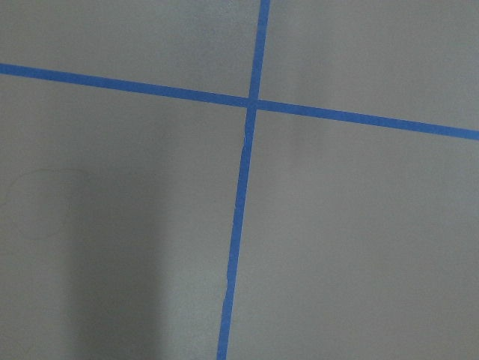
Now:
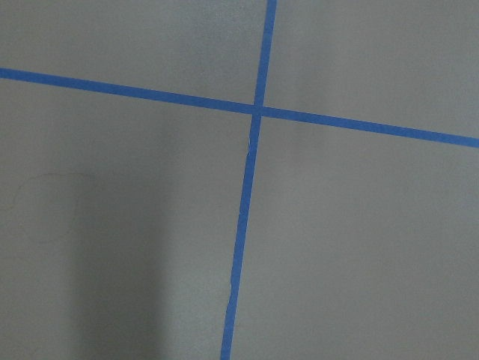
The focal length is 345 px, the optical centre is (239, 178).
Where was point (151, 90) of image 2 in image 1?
[144, 84]
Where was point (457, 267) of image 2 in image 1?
[455, 260]
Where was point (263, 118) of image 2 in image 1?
[258, 111]
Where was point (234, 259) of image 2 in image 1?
[230, 254]
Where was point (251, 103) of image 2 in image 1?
[246, 96]
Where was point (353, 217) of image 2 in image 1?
[350, 211]
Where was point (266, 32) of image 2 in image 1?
[261, 24]
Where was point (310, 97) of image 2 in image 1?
[305, 89]
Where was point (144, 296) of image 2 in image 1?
[140, 292]
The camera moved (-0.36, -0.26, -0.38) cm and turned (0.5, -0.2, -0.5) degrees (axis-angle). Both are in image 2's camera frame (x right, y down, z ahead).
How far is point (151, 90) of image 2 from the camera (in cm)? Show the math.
In image 1: (144, 84)
Lens distortion: small
With the camera's turn undone = (144, 84) rotated by (-0.5, 0.2, 0.5) degrees = (146, 86)
Disparity in x = 146 - 151 = -5 px, too small to triangulate
Depth ≈ 35.4 cm
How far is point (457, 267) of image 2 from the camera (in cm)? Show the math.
In image 1: (455, 260)
Lens distortion: small
With the camera's turn undone = (455, 260) rotated by (-0.5, 0.2, 0.5) degrees = (456, 265)
Disparity in y = 265 - 267 = -2 px, too small to triangulate
Depth ≈ 38.3 cm
